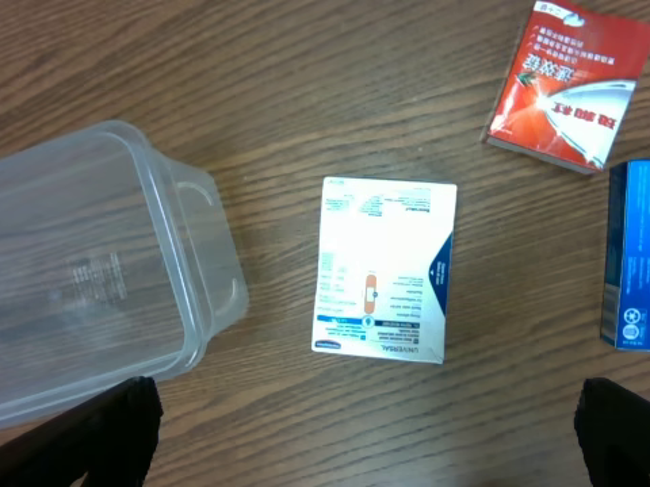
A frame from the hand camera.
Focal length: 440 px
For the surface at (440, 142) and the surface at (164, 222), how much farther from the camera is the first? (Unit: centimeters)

6.3 centimetres

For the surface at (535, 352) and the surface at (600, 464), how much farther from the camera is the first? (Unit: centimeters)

19.8 centimetres

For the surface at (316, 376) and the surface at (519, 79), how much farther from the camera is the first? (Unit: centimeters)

6.2 centimetres

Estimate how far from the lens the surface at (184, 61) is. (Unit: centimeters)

32.6 centimetres

